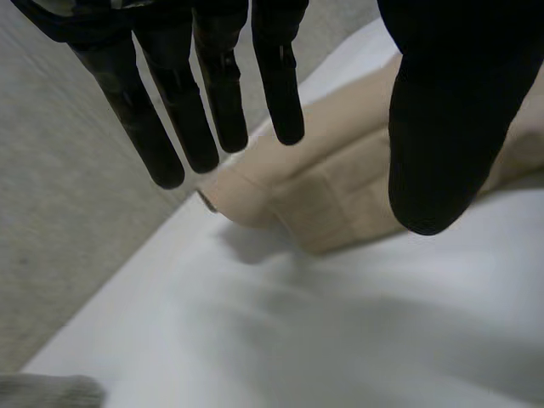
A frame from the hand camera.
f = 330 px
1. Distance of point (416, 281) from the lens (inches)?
Around 6.1 inches.
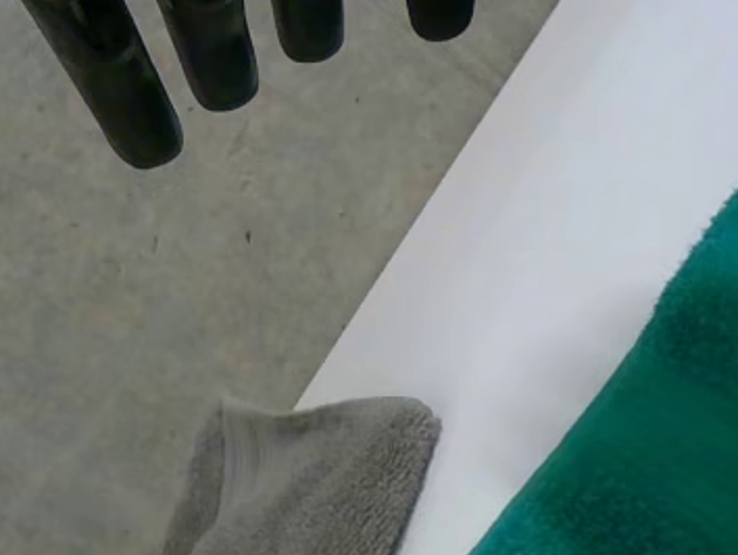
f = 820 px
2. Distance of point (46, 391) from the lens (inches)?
Around 24.0 inches.
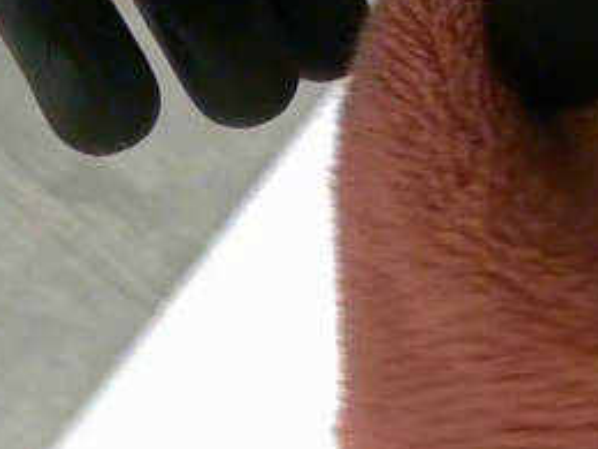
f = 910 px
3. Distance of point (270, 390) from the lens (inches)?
Around 18.0 inches.
